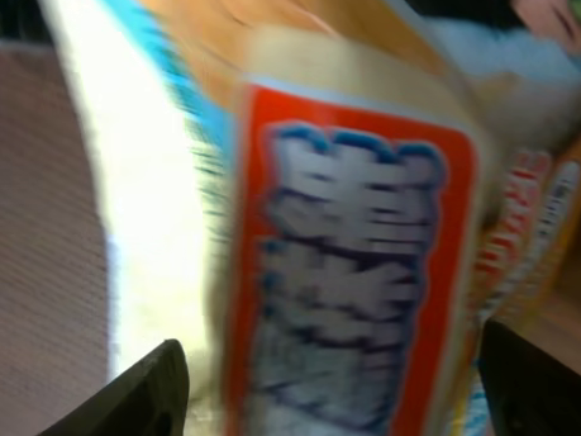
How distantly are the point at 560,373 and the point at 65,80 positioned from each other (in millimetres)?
143

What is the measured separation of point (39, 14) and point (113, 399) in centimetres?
10.8

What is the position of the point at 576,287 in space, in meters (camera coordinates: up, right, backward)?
(-0.019, 0.077, -0.105)

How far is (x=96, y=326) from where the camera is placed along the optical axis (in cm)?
15.1

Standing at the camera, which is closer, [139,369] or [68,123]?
[139,369]

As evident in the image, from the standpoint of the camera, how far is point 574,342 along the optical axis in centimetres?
11.0

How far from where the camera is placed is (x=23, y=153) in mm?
136

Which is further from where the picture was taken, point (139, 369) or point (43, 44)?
point (43, 44)

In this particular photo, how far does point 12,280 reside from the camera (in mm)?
155

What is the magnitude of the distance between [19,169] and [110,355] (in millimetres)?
71

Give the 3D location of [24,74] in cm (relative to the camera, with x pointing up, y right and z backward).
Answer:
(4.3, -7.9, -12.7)

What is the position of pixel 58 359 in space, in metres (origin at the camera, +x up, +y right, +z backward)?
(-0.054, -0.087, -0.161)

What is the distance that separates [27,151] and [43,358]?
0.264 ft

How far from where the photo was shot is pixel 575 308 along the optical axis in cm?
10.7

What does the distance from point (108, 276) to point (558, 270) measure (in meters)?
0.139

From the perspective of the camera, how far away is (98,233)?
0.139 metres

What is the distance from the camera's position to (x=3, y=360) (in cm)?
16.9

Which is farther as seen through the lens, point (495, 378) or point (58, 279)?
point (58, 279)

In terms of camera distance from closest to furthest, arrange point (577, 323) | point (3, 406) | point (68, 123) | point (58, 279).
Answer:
point (577, 323) → point (68, 123) → point (58, 279) → point (3, 406)

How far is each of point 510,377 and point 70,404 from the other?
16.4cm

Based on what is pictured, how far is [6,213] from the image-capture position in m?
0.146

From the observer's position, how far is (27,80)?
5.02 inches

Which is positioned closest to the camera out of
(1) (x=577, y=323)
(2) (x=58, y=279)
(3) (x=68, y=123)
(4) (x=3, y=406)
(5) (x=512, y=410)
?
(5) (x=512, y=410)
